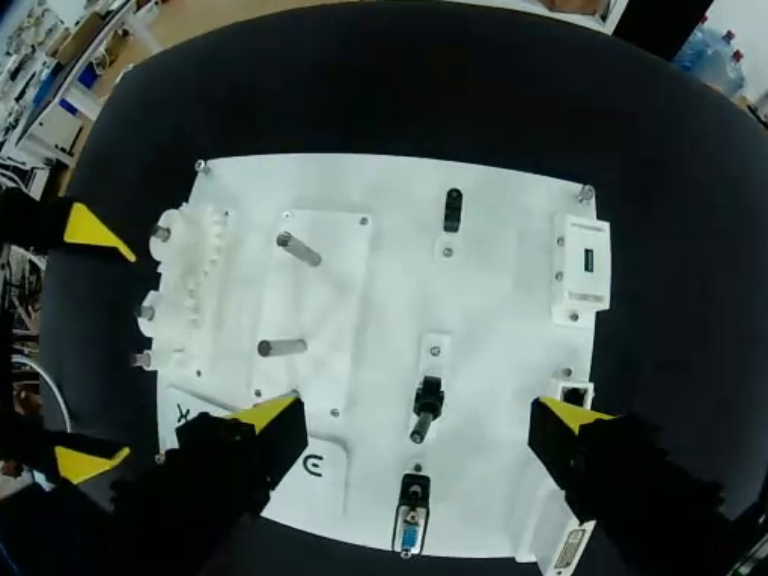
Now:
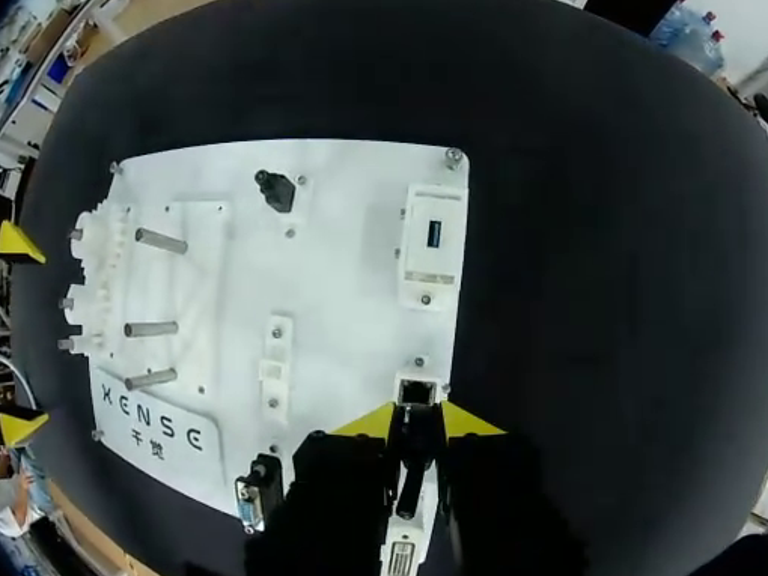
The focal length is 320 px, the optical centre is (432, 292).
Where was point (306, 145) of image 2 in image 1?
[448, 166]
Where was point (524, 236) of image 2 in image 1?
[637, 263]
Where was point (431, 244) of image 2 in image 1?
[587, 269]
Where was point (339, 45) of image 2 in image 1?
[456, 72]
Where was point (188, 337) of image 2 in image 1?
[321, 356]
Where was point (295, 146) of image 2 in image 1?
[438, 167]
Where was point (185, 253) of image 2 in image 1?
[318, 265]
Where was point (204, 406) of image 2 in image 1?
[330, 430]
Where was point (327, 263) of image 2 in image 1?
[485, 283]
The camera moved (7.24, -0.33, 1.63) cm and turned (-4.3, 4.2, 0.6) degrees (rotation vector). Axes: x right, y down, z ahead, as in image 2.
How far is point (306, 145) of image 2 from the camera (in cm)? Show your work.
In image 1: (448, 166)
Lens distortion: too large to triangulate
Estimated depth ≈ 16.6 cm
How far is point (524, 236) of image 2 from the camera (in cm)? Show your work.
In image 1: (637, 263)
Lens distortion: too large to triangulate
Estimated depth ≈ 17.5 cm
